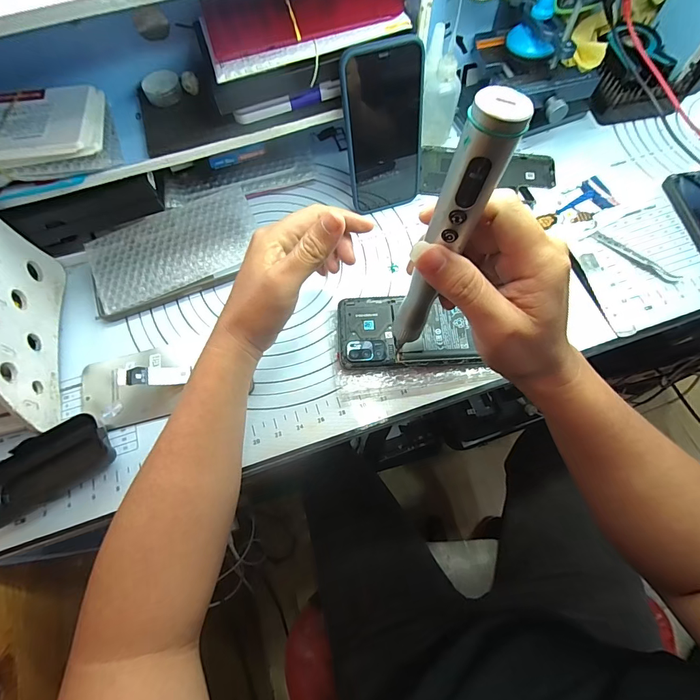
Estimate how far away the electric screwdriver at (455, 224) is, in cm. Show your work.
Edges: (518, 91), (393, 340)
Actual span across the view: about 16.3 cm
Span in the image = sqrt((518 - 393)^2 + (340 - 91)^2) = 279 px
Focal length: about 380 px
Depth = focal length * actual span / span in the image = 380 * 16.3 / 279 = 22.2 cm
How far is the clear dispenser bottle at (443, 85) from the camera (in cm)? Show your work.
Edges: (442, 22), (435, 146)
Actual span across the view: about 14.0 cm
Span in the image = sqrt((442 - 435)^2 + (146 - 22)^2) = 124 px
Depth = focal length * actual span / span in the image = 380 * 14.0 / 124 = 42.9 cm
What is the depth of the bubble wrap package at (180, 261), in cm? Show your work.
Edges: (93, 283), (254, 224)
Actual span across the view: about 18.1 cm
Span in the image = sqrt((254 - 93)^2 + (283 - 224)^2) = 171 px
Depth = focal length * actual span / span in the image = 380 * 18.1 / 171 = 40.2 cm
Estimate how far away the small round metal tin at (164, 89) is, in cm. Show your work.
Edges: (140, 88), (181, 88)
Actual span across the view: about 3.9 cm
Span in the image = 181 - 140 = 41 px
Depth = focal length * actual span / span in the image = 380 * 3.9 / 41 = 36.1 cm
